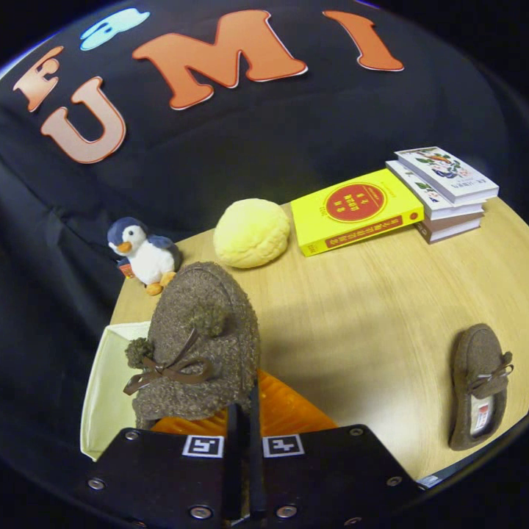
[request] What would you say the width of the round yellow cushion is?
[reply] Around 152mm, I'd say.
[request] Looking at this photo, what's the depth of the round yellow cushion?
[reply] I'd say 463mm.
